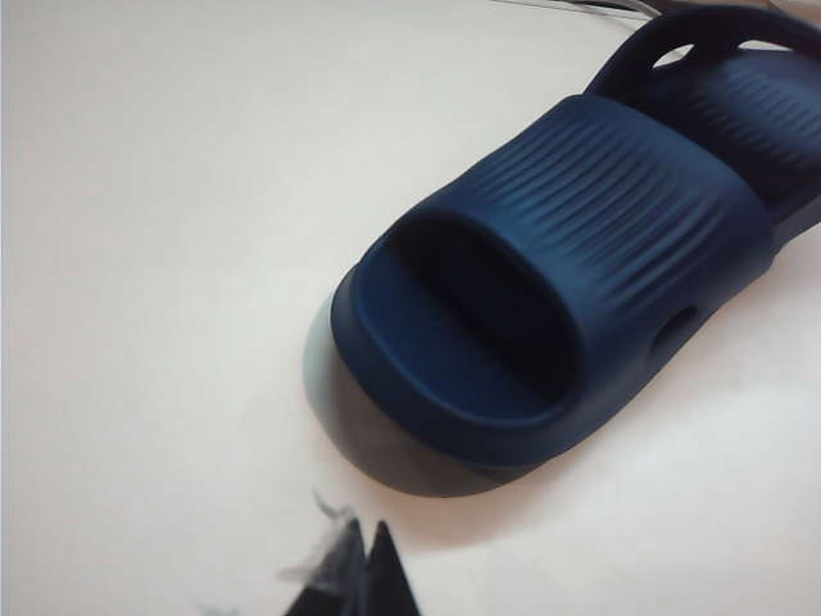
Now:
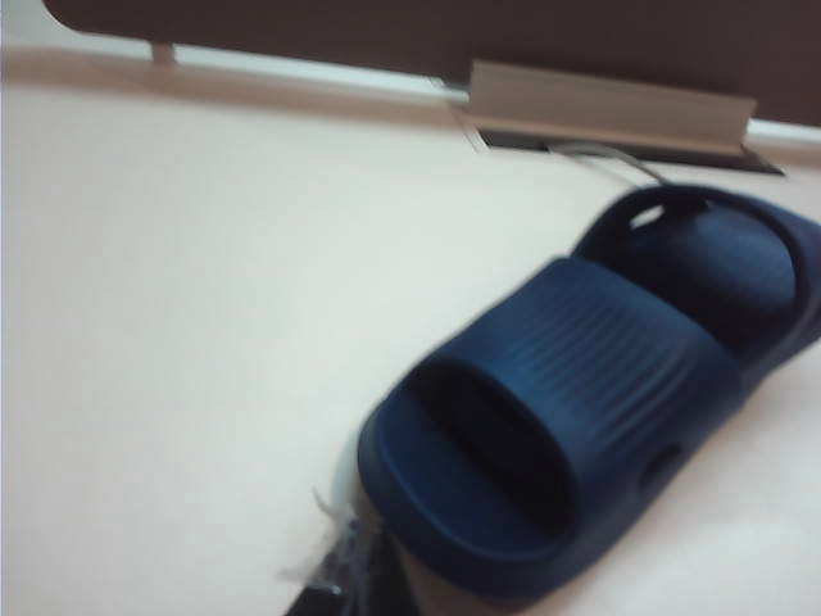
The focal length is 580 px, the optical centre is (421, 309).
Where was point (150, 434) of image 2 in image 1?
[98, 296]
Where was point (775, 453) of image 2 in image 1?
[793, 322]
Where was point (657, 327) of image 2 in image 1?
[684, 171]
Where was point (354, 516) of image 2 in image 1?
[329, 384]
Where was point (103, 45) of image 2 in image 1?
out of view
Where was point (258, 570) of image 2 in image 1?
[224, 440]
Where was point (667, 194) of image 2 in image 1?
[703, 19]
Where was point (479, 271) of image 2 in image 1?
[475, 125]
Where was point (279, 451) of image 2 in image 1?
[246, 315]
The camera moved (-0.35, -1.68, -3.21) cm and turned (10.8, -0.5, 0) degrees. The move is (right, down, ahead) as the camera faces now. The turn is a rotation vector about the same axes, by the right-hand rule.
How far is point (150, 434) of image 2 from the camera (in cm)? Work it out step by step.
In image 1: (98, 296)
Lens distortion: small
Without the rotation = (98, 296) rotated by (-10.8, 0.5, 0) degrees = (100, 406)
Disparity in x = 100 − 150 = -50 px
Pixels from centre = 100 − 421 = -321 px
Depth = (focal length × move right − pixels from centre × move ahead) ÷ disparity = (580 × (-0.35) − (-321) × (-3.21)) ÷ (-50) = (-203 − 1030.41) ÷ (-50) = -1233.41 ÷ (-50) = 24.7 cm
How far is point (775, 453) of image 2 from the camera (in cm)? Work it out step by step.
In image 1: (793, 322)
Lens distortion: small
Without the rotation = (793, 322) rotated by (-10.8, 0.5, 0) degrees = (809, 434)
Disparity in x = 809 − 775 = 34 px
Pixels from centre = 809 − 421 = 388 px
Depth = (focal length × move right − pixels from centre × move ahead) ÷ disparity = (580 × (-0.35) − 388 × (-3.21)) ÷ 34 = (-203 − (-1245.48)) ÷ 34 = 1042.48 ÷ 34 = 30.7 cm
